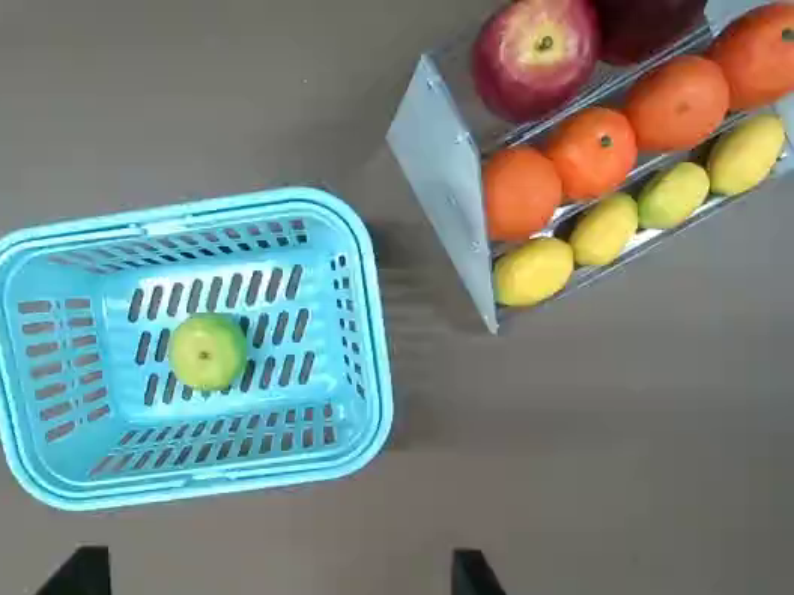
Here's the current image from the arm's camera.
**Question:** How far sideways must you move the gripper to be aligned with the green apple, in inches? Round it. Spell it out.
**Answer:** Left four inches

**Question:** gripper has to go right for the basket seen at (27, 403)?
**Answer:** No

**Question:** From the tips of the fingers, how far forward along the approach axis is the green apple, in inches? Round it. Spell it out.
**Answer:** Seventeen inches

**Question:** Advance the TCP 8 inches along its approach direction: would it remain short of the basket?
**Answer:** Yes

